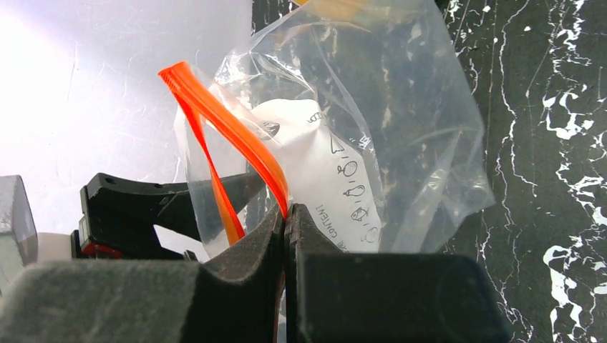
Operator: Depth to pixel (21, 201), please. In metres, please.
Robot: 0.143 metres
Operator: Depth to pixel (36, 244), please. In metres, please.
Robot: 0.156 metres
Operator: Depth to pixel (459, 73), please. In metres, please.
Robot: 0.328 metres
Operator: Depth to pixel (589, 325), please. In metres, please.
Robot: 0.248 metres
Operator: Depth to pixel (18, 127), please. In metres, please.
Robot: 0.492 metres
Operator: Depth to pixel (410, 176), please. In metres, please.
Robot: 0.324 metres
